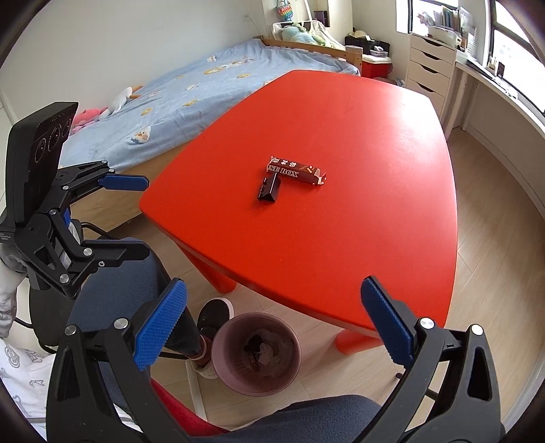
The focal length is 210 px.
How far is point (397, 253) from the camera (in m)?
0.221
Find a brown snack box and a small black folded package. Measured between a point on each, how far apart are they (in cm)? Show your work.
Brown snack box: at (295, 174), depth ≈ 30.3 cm
Small black folded package: at (269, 187), depth ≈ 28.7 cm
Gap across the image ≈ 4.5 cm
Depth gap = 30.3 − 28.7 = 1.6 cm
Total distance = √(gap across the image² + depth gap²) = √(4.5² + 1.6²) = 4.8 cm
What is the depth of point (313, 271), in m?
0.226
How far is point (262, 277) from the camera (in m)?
0.230
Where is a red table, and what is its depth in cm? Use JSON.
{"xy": [358, 239], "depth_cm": 24.0}
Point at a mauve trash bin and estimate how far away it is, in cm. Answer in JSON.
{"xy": [256, 354], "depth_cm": 55.1}
